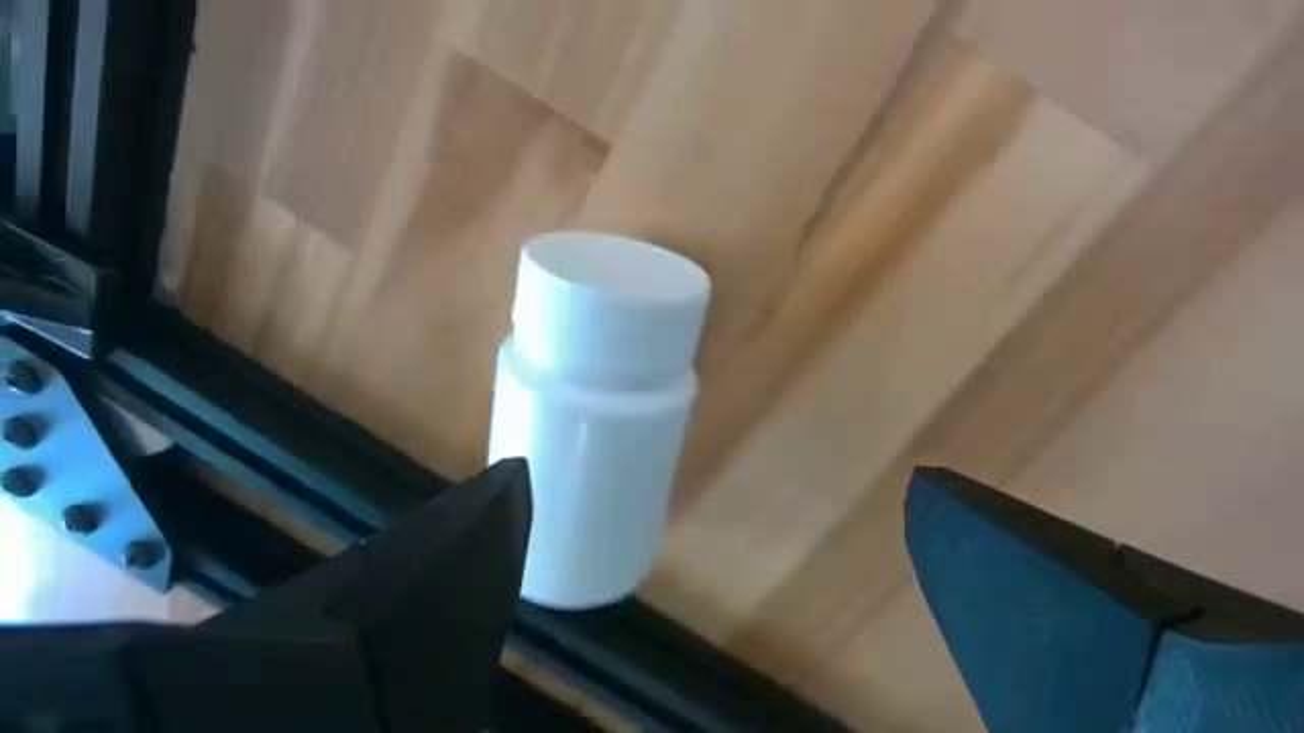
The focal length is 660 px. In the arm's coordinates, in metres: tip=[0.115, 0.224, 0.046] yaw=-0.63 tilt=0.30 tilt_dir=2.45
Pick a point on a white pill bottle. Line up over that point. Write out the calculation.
White pill bottle: pixel (593, 416)
Spot straight below the gripper: (761, 393)
Error right in the image: about -0.024 m
Error up in the image: about 0.008 m (as if seen from straight overhead; perspective puts the point's pixel below the landing spot)
Image right, in the arm's axes = (cos(yaw), sin(yaw)) = (cos(-0.63), sin(-0.63)) = (0.808, -0.589)
Image up, in the arm's axes = (-sin(yaw), cos(yaw)) = (0.589, 0.808)
Move = error right * image right + error up * image up = -0.024 * (0.808, -0.589) + 0.008 * (0.589, 0.808) = (-0.015, 0.021) m
New position = tip + move = (0.115, 0.224) + (-0.015, 0.021) = (0.100, 0.245) m
Length of the move = sqrt((-0.015)^2 + 0.021^2) = 0.026 m
Already lined up (within 0.02 m)? 0.026 >= 0.02, so no
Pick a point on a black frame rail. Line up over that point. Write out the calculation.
Black frame rail: pixel (243, 440)
Spot straight below the gripper: (761, 393)
Error right in the image: about -0.128 m
Error up in the image: about -0.016 m
Image right, in the arm's axes = (cos(yaw), sin(yaw)) = (cos(-0.63), sin(-0.63)) = (0.808, -0.589)
Image up, in the arm's axes = (-sin(yaw), cos(yaw)) = (0.589, 0.808)
Move = error right * image right + error up * image up = -0.128 * (0.808, -0.589) + (-0.016) * (0.589, 0.808) = (-0.113, 0.062) m
New position = tip + move = (0.115, 0.224) + (-0.113, 0.062) = (0.002, 0.286) m
Length of the move = sqrt((-0.113)^2 + 0.062^2) = 0.129 m
Already lined up (within 0.02 m)? 0.129 >= 0.02, so no
